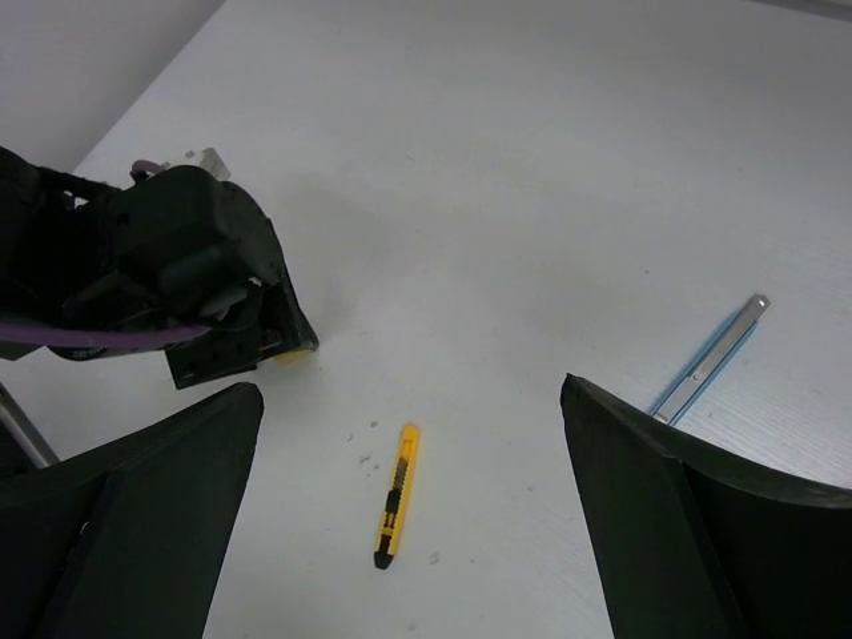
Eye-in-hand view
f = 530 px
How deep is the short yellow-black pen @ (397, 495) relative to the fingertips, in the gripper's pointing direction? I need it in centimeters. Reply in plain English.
Along where the gripper points, the separation between its tips and the short yellow-black pen @ (397, 495) is 6.8 centimetres.
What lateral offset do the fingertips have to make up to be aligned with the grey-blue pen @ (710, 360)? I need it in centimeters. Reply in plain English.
The arm's lateral step to align the jaws with the grey-blue pen @ (710, 360) is 19.8 centimetres right.
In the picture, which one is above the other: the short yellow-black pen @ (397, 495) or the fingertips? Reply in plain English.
The fingertips appear above the short yellow-black pen @ (397, 495) in the picture.
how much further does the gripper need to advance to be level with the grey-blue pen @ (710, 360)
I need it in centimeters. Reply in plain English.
Measured along the approach axis, the fingertips are short of the grey-blue pen @ (710, 360) by 12.7 centimetres.
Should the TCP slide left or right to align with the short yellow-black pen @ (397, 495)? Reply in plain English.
The short yellow-black pen @ (397, 495) is positioned to the gripper's left.
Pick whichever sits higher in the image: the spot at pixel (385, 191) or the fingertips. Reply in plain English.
In the image, the spot at pixel (385, 191) appears higher than the fingertips.
